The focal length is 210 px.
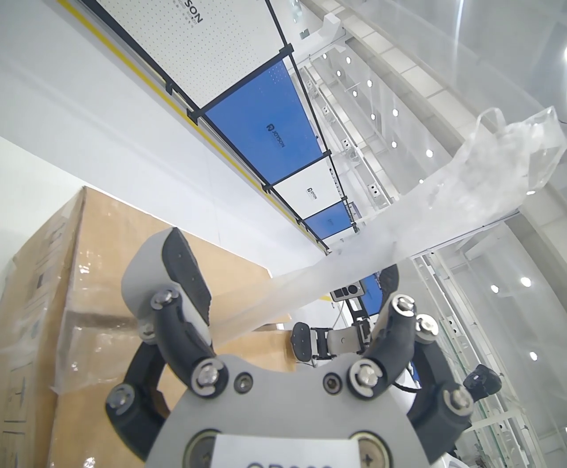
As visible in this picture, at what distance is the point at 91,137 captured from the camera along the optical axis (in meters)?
1.031

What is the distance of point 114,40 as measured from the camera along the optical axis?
1450 millimetres

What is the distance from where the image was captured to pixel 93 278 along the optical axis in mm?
148

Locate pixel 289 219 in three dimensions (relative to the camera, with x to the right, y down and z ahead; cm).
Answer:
(1.6, -29.6, 409.8)

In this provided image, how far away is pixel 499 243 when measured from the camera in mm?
5827

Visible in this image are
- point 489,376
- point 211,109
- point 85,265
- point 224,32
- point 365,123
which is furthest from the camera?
point 365,123

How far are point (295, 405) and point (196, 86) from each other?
2517 mm

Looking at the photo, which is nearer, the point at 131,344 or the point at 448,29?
the point at 131,344

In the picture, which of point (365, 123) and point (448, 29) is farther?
point (365, 123)

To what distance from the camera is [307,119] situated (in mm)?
2582

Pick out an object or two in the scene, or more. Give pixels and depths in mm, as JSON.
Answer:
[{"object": "grey metal plate", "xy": [283, 399], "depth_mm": 57}]

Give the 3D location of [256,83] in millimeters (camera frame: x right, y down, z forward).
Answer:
(-320, -1507, 2062)

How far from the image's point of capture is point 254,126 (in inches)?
96.98

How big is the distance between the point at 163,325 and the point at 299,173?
3.453 metres

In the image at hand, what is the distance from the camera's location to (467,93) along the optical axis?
16.424 feet

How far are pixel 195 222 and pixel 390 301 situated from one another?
1.654 metres

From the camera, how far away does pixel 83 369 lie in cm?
12.2

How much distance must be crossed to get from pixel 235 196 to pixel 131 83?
4.232 feet
